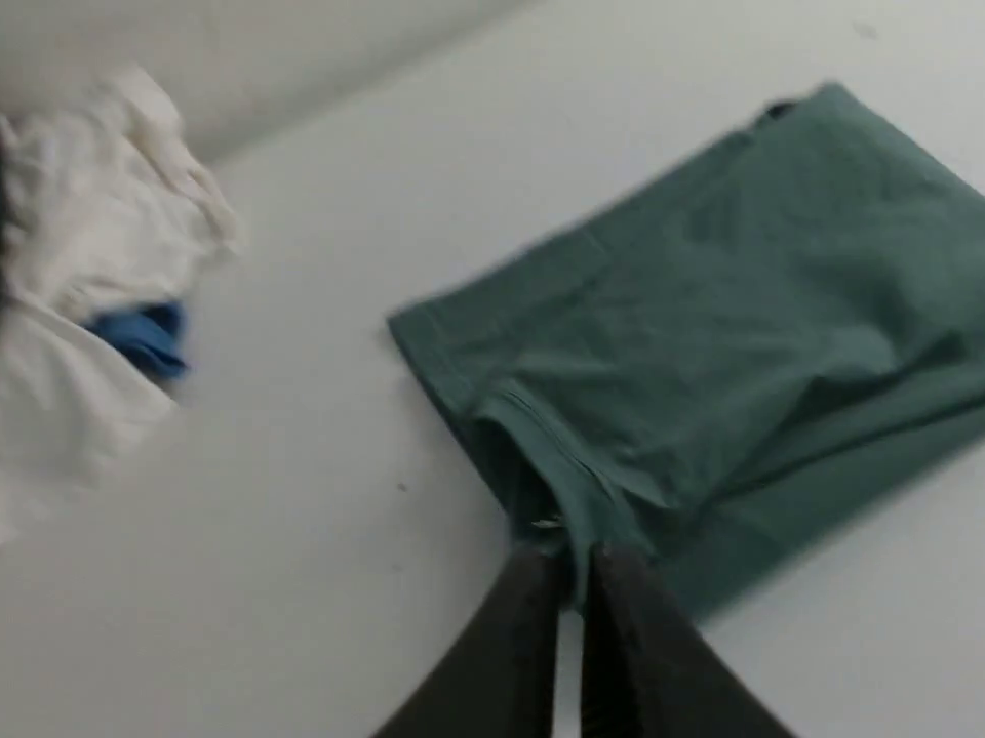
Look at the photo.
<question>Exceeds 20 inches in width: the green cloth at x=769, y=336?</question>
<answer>Nope.</answer>
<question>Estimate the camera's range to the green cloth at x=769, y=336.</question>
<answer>49.1 centimeters.</answer>
